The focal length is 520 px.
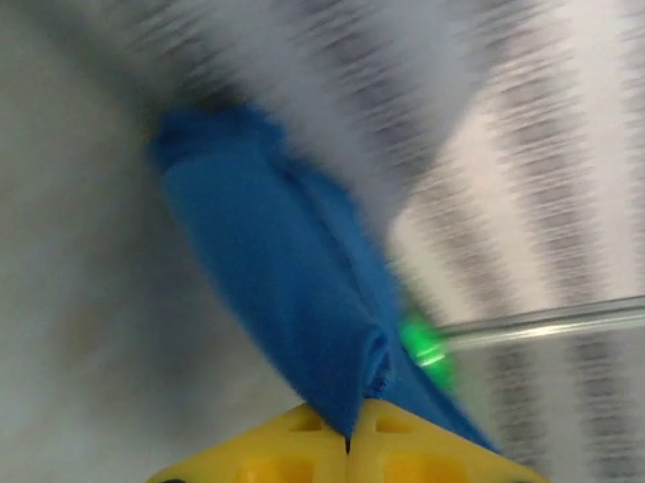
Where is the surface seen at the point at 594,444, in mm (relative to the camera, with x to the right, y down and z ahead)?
(421, 314, 785)

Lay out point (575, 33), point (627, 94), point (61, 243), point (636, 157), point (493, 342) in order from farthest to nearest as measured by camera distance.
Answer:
point (493, 342) > point (636, 157) > point (627, 94) > point (575, 33) > point (61, 243)

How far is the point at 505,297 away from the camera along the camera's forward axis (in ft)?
2.830

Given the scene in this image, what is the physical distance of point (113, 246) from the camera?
17.70 inches

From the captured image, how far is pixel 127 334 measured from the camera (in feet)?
1.457

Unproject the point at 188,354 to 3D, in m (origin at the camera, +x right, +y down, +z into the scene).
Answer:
(-0.128, 0.108, 0.502)

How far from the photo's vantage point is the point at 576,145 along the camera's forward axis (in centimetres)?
56.0

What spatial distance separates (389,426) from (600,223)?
69.6cm

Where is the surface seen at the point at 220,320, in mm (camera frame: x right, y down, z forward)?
(-108, 83, 556)

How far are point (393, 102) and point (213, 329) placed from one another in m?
0.296

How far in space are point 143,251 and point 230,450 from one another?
1.418ft

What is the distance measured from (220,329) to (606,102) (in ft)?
1.503

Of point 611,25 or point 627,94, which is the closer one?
point 611,25

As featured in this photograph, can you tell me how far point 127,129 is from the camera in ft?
1.624

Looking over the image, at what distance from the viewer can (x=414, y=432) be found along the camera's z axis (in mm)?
78

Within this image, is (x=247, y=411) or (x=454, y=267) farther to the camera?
(x=454, y=267)

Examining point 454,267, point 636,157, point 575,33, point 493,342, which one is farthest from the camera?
point 493,342

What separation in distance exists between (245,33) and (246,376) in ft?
1.155

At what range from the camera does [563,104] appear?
512mm

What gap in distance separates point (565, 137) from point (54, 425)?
0.543 meters

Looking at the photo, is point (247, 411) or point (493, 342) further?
point (493, 342)

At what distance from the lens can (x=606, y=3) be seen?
0.419m

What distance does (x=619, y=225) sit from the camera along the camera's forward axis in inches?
26.57
